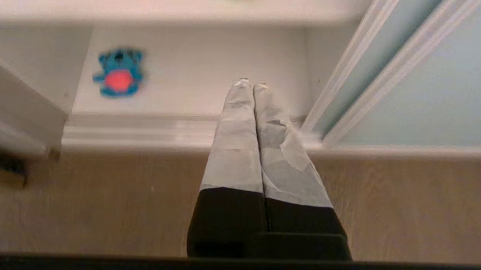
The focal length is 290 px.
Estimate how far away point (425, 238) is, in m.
0.858
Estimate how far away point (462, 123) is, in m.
0.698
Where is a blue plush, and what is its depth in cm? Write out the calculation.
Position in the image: (119, 59)
Edges: (117, 48), (117, 96)
Size in pixels = 96 − 48 = 48 px
True size ≈ 16.0 cm
Distance from the camera = focal length × true size ÷ size in pixels = 290 × 16.0 ÷ 48 = 96.7 cm
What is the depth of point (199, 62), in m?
1.014
